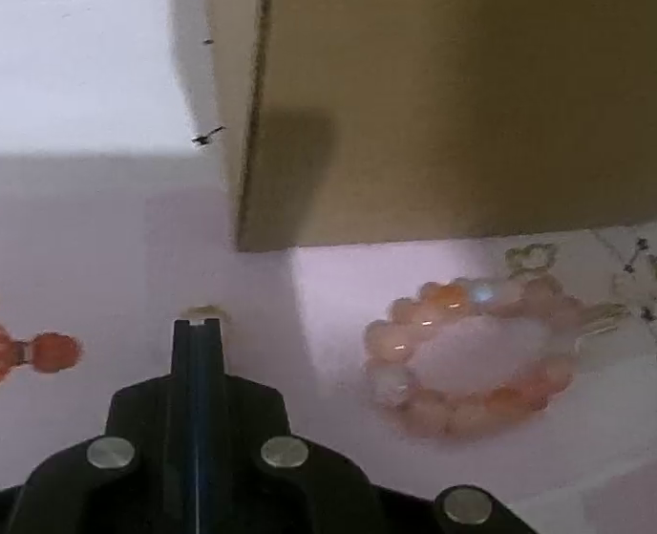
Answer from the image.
distance from camera to the spot at pixel (521,364) - 146 millimeters
far object the spot at pixel (591,499) vs the spot at pixel (605,335) - the spot at pixel (605,335)
the spot at pixel (605,335) to the spot at pixel (521,364) straight line - 32 millimeters
